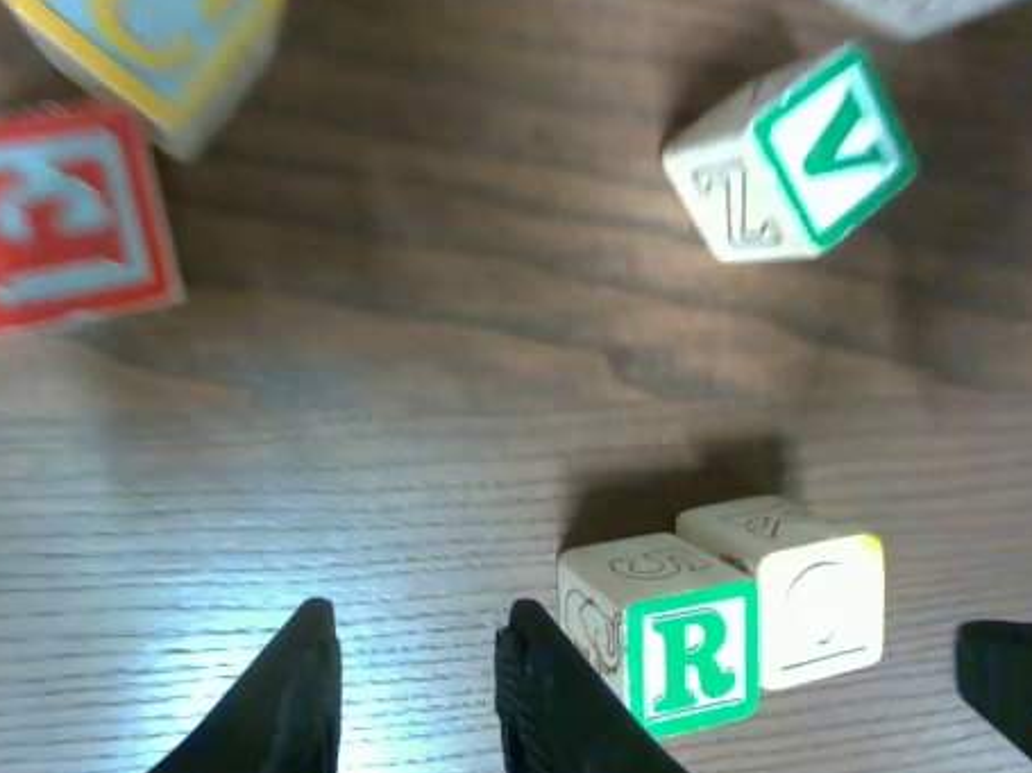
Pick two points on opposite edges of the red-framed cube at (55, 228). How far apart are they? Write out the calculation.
Real size ≈ 3.0 cm
Edge pixels: (29, 116), (77, 321)
Size in pixels = √((77 − 29)² + (321 − 116)²) = 211 px
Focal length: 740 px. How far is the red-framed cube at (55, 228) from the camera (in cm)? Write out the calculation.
Distance from the camera = focal length × real size ÷ size in pixels = 740 × 3.0 ÷ 211 = 10.5 cm
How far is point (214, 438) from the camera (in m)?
0.146
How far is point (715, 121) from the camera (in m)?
0.153
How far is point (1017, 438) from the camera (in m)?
0.199
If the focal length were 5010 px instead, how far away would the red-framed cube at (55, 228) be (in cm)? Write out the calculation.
Distance from the camera = focal length × real size ÷ size in pixels = 5010 × 3.0 ÷ 211 = 71.2 cm
